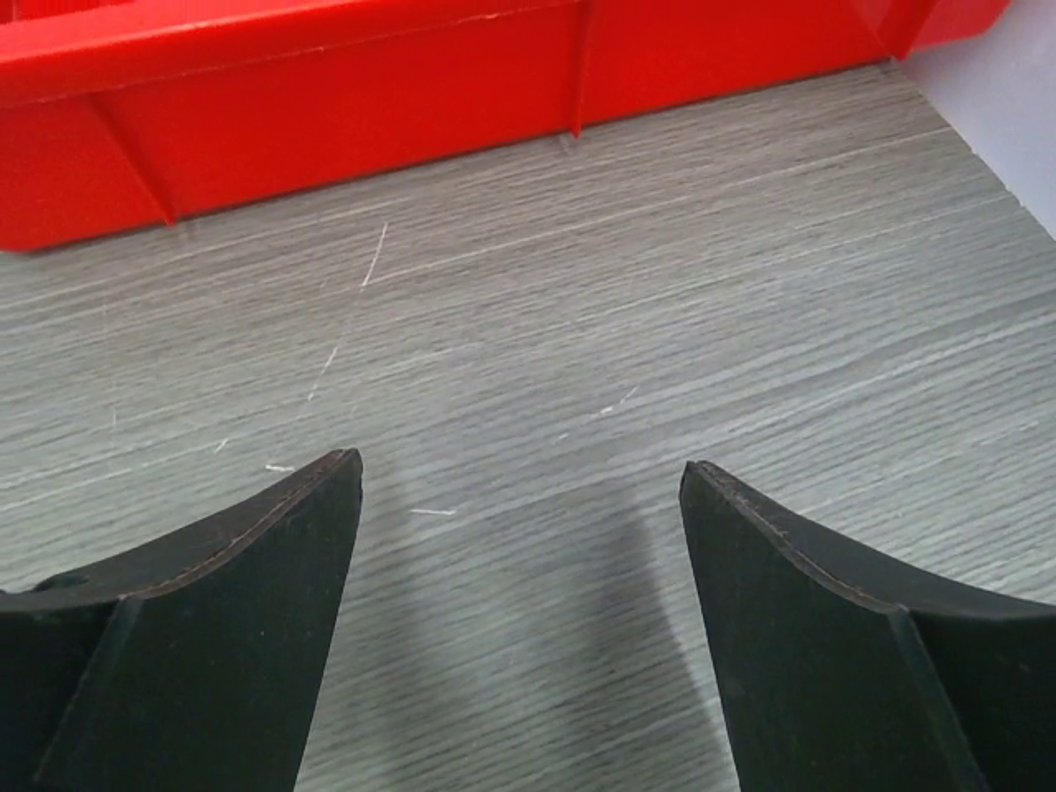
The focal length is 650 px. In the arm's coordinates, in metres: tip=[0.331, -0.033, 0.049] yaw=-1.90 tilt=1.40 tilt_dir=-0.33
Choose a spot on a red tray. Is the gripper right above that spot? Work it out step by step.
Red tray: at (152, 111)
Where the gripper would land: (520, 525)
Offset right in the picture ≈ -0.102 m
Offset up in the picture ≈ 0.096 m
Picture right, in the arm's axes = (cos(yaw), sin(yaw)) = (cos(-1.90), sin(-1.90)) = (-0.323, -0.946)
Picture up, in the arm's axes = (-sin(yaw), cos(yaw)) = (0.946, -0.323)
Move = offset right * picture right + offset up * picture up = -0.102 * (-0.323, -0.946) + 0.096 * (0.946, -0.323) = (0.124, 0.065) m
Goal = tip + move = (0.331, -0.033) + (0.124, 0.065) = (0.455, 0.032) m
Distance to move = sqrt(0.124^2 + 0.065^2) = 0.140 m
Lined up (within 0.02 m)? 0.140 >= 0.02, so no
